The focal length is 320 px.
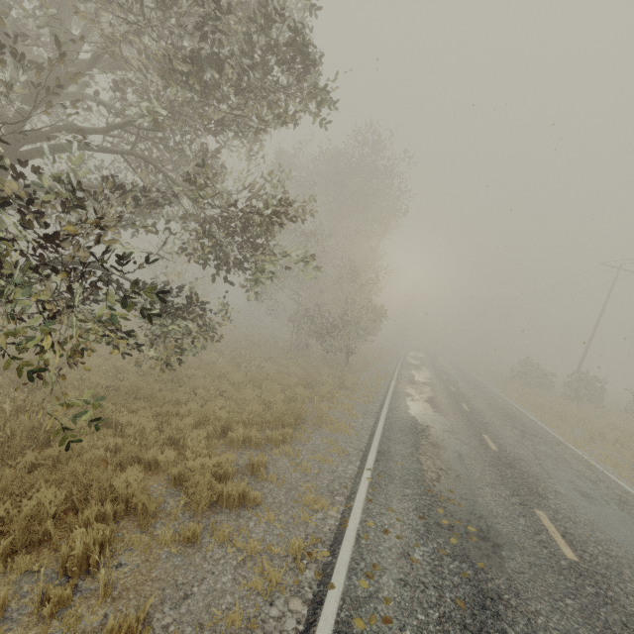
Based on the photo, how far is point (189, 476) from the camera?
5.44m

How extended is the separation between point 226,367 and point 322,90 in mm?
11556

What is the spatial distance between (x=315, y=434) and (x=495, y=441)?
6.53 meters

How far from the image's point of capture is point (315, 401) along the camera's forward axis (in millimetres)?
12203

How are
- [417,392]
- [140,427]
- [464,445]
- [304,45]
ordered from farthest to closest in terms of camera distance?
[417,392] → [464,445] → [140,427] → [304,45]

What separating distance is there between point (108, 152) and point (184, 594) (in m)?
9.09

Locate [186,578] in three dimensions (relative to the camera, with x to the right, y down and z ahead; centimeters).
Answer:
(-166, 333, 404)

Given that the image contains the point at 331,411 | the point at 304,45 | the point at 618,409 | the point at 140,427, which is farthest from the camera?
the point at 618,409

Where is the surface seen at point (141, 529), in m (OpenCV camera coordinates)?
(-2.58, 3.12, 4.66)

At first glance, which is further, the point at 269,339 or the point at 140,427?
the point at 269,339

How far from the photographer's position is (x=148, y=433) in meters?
7.05

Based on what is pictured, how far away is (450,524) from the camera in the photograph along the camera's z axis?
19.0 ft

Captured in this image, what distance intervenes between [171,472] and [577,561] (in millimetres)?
7166

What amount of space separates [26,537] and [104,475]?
3.49 ft

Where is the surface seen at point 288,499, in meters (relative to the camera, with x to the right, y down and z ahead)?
(-0.54, 3.49, 6.05)

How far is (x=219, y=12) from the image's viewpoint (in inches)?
195

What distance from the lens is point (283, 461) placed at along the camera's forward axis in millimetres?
7508

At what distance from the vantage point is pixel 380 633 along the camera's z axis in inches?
141

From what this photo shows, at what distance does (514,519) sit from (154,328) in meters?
8.95

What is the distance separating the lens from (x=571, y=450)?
474 inches

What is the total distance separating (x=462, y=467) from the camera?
8375 mm

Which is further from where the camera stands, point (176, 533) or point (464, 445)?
point (464, 445)

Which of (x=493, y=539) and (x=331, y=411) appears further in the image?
(x=331, y=411)
